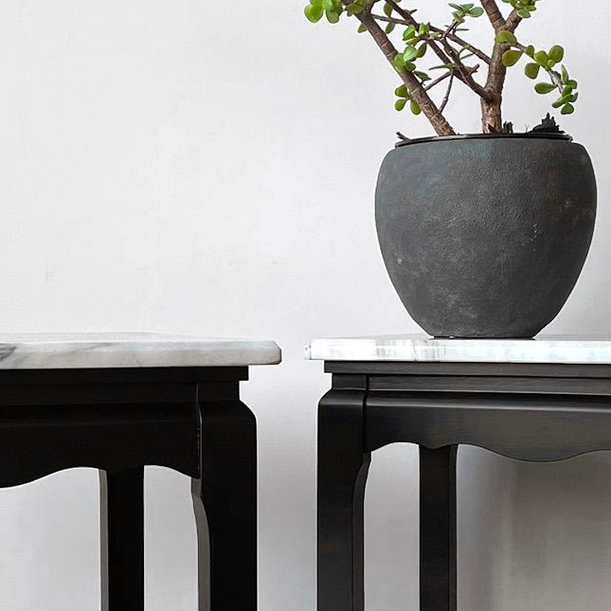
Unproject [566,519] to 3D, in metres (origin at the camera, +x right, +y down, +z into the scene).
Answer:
(0.43, 0.36, 2.04)

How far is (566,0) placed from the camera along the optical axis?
6.77 ft

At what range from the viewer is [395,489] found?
2050 millimetres

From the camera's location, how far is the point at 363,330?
204cm

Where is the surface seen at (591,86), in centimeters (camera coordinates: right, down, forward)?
(47, -36, 206)

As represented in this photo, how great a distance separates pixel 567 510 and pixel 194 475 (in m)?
1.02

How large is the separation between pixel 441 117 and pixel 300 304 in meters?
0.59

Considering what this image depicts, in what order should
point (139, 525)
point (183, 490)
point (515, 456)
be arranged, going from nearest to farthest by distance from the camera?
1. point (515, 456)
2. point (139, 525)
3. point (183, 490)

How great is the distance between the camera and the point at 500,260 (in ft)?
4.80

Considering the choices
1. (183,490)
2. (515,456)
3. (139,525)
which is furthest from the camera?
(183,490)

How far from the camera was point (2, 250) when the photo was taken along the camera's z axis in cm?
199

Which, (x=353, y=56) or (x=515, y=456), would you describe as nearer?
(x=515, y=456)

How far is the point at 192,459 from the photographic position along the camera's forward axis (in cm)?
120

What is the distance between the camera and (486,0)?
1.55 meters

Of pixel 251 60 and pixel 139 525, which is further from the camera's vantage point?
pixel 251 60

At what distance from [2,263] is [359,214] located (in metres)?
0.60

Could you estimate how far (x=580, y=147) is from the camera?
4.91ft

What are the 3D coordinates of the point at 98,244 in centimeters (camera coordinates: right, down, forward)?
(-35, -10, 201)

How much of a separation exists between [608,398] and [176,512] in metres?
0.88

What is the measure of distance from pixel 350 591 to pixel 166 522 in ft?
2.15

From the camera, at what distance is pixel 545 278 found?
4.87 ft

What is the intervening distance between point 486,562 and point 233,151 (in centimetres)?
81
